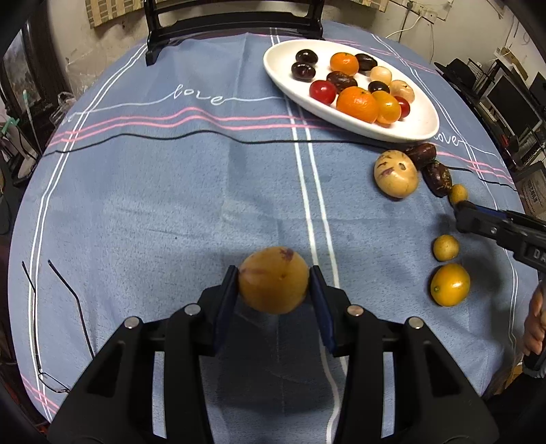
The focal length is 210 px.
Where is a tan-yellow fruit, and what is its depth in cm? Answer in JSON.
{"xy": [273, 279], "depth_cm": 10.4}
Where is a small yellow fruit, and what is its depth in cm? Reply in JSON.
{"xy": [445, 247], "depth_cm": 14.1}
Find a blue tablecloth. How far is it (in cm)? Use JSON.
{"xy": [170, 191], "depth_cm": 15.6}
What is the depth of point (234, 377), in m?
0.11
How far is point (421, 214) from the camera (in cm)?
17.2
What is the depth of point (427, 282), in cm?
14.2
